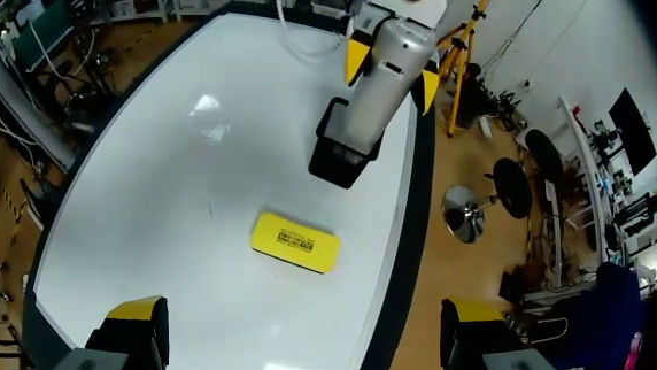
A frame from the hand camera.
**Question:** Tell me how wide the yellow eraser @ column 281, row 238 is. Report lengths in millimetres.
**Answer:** approximately 48 mm

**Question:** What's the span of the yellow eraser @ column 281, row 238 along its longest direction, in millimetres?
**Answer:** approximately 110 mm

